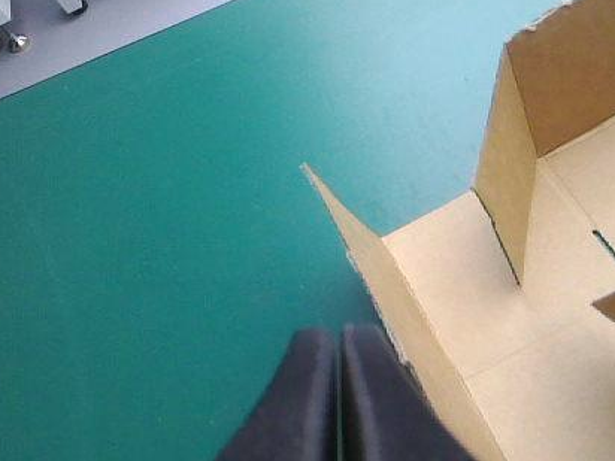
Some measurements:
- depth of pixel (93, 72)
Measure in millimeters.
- 675 mm
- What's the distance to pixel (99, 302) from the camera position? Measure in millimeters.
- 511 mm
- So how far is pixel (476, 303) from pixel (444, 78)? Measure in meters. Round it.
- 0.18 m
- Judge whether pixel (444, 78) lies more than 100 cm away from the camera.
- Nope
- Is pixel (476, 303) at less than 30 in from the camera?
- Yep
